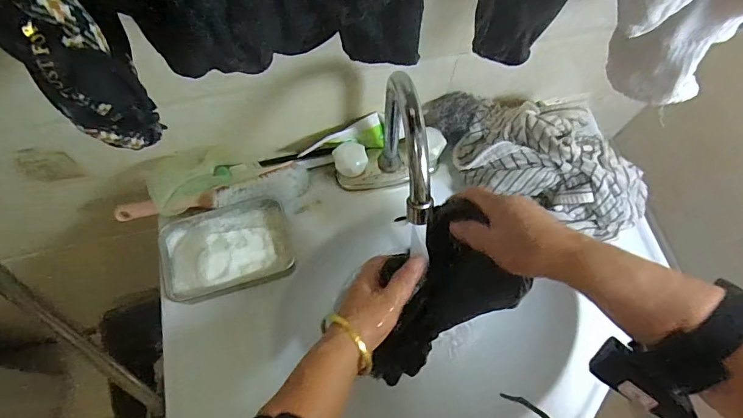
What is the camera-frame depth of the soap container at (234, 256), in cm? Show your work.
Edges: (160, 265), (290, 235)
Physical size parallel to the image plane ~ 16.0 cm
Size in pixels = sqrt((290 - 160)**2 + (265 - 235)**2) = 133 px
Focal length ~ 440 px
Depth = focal length * physical size / size in pixels = 440 * 16.0 / 133 = 52.9 cm
